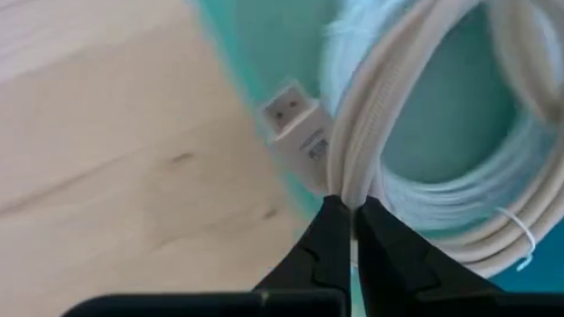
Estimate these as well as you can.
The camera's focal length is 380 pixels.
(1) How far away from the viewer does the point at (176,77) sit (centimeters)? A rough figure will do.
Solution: 18 cm.
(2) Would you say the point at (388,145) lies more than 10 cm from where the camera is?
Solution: Yep.
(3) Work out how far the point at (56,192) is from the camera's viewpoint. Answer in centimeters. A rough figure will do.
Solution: 18 cm.
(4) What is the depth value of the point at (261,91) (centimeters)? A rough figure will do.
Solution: 18 cm.
